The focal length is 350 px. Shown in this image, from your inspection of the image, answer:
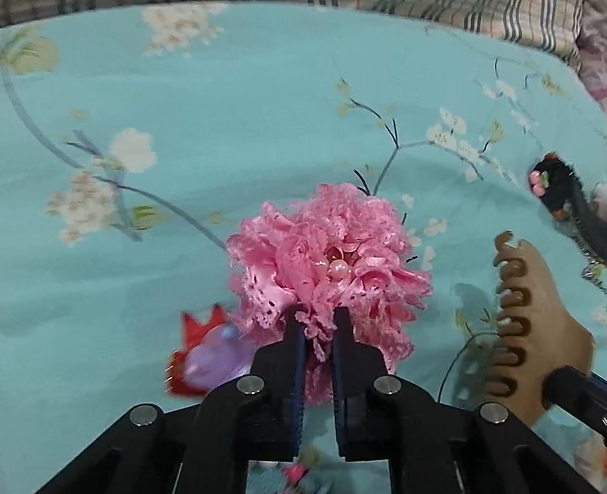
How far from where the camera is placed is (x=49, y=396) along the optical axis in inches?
5.31

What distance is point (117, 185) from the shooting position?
17.9cm

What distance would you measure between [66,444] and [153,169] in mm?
163

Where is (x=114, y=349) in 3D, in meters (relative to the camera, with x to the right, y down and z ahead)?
(-0.099, 0.055, 0.159)

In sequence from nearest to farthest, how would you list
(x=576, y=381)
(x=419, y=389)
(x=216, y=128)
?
(x=419, y=389)
(x=576, y=381)
(x=216, y=128)

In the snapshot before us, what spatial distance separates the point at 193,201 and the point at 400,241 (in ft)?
0.38

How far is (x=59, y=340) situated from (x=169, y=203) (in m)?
0.10

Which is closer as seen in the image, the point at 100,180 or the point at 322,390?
the point at 322,390

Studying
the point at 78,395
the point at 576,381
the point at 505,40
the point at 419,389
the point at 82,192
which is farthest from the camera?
the point at 505,40

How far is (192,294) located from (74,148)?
115 millimetres

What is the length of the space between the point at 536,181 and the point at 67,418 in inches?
14.24

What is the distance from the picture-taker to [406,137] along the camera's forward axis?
227 mm

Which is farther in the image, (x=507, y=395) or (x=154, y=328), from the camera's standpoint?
(x=154, y=328)

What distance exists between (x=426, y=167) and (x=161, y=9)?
0.763ft

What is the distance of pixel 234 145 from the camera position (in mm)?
202

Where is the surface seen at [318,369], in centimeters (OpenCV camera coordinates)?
(0.5, 4.4, 12.0)

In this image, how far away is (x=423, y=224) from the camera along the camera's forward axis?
0.684 feet

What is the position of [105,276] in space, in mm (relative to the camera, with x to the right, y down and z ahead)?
(-108, 17, 169)

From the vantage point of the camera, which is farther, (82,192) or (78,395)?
(82,192)

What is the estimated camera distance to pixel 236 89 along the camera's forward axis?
212mm

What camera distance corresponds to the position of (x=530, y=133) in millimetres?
268

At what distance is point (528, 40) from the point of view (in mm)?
373

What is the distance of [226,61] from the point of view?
0.22 m
